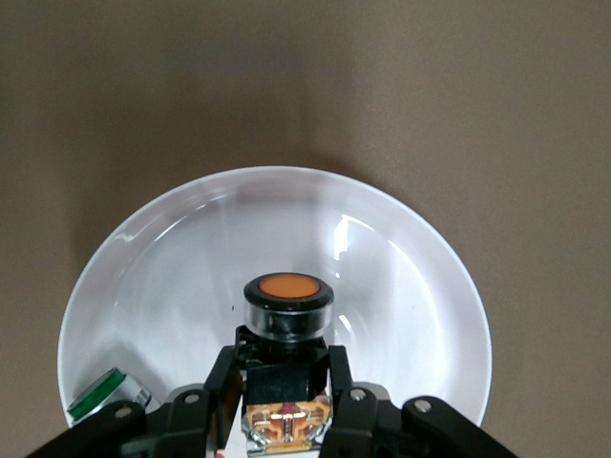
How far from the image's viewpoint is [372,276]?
0.162 meters

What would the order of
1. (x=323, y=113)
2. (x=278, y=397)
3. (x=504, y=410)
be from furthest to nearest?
(x=504, y=410) > (x=323, y=113) > (x=278, y=397)

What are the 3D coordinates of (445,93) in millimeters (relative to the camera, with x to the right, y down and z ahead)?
(58, -58, 155)

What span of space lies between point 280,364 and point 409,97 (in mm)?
118

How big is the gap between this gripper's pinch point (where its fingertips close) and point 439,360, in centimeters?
7.2

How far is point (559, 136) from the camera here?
16.0 cm

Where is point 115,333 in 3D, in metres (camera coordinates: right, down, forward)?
(-0.085, 0.046, 0.162)

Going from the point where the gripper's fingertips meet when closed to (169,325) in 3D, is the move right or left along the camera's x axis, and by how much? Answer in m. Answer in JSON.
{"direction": "left", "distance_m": 0.051}

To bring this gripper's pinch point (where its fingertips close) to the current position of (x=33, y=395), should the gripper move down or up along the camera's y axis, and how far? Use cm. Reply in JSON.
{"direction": "down", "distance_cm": 1.9}

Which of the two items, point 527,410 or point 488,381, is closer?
point 488,381

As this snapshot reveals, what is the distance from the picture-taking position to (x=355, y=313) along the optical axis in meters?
0.166

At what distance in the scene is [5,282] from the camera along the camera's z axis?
16.3cm

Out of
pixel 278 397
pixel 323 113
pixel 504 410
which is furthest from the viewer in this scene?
pixel 504 410

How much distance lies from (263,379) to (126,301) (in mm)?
73

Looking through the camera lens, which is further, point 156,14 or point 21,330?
point 21,330

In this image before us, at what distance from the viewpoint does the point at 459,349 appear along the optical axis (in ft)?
0.552

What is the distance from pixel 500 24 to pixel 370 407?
0.156 metres

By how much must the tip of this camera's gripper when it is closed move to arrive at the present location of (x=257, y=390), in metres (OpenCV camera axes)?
(-0.007, -0.002, -0.031)

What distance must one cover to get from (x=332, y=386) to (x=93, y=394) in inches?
3.86

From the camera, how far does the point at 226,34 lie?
14.7 cm

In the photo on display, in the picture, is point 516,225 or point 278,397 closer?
point 278,397

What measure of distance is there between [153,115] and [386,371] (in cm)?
15.3

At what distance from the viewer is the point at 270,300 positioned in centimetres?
13.0

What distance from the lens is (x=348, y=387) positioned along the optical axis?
0.395 ft

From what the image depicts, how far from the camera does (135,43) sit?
14.6cm

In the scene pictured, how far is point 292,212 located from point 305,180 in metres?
0.016

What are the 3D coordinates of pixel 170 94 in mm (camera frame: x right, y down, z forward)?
(-56, -56, 150)
